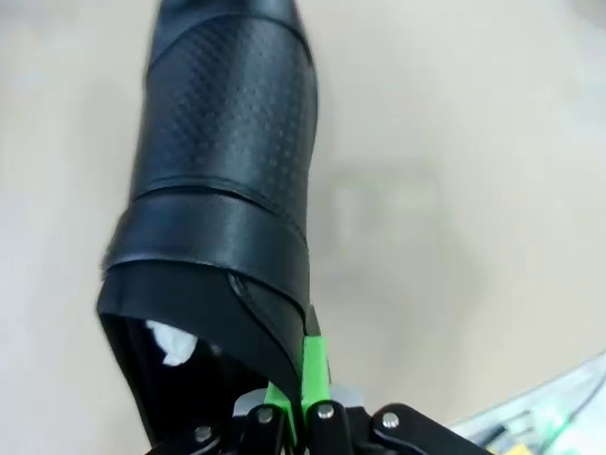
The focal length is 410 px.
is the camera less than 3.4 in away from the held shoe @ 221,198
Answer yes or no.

no

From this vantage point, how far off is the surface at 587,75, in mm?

It's 280 mm away.

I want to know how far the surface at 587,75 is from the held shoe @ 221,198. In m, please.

It's about 0.347 m.

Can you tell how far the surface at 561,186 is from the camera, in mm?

I'd estimate 287 mm.

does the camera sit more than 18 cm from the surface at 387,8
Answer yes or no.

yes

